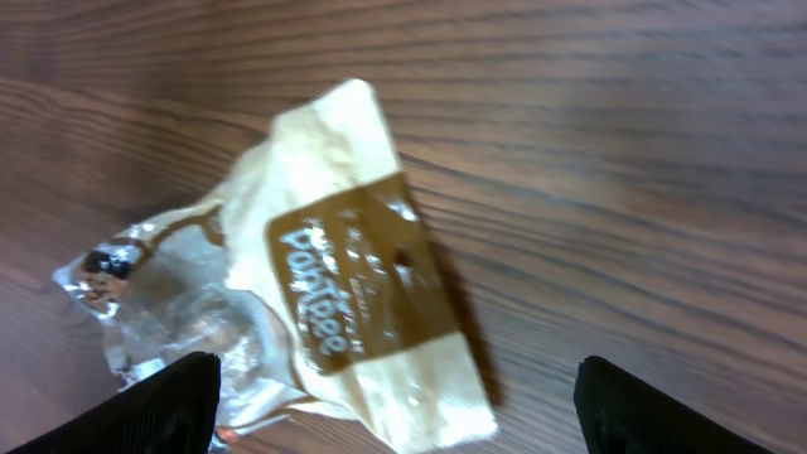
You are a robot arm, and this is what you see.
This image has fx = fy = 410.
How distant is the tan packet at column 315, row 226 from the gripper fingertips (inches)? 3.6 inches
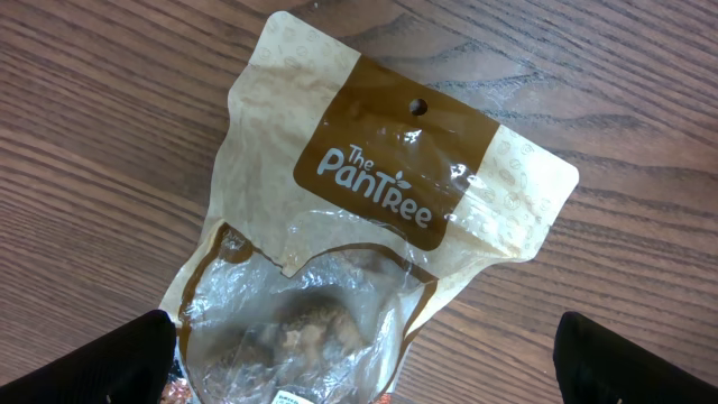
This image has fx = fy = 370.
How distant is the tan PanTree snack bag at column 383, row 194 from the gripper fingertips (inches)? 2.8 inches
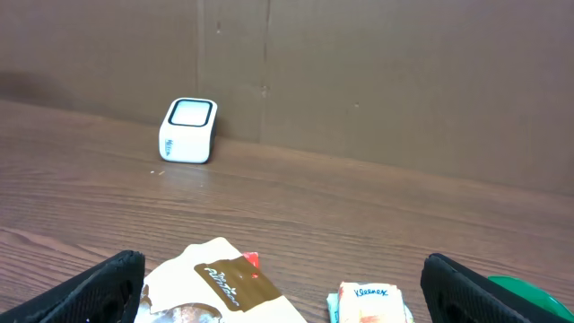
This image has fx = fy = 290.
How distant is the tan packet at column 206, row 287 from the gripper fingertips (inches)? 7.9 inches
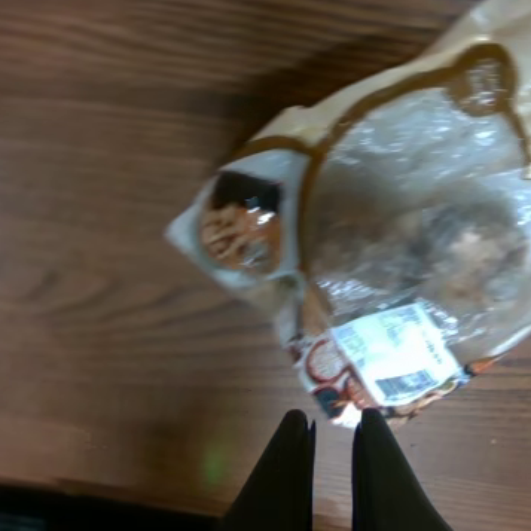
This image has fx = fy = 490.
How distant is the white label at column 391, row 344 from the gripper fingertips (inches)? 3.4 inches
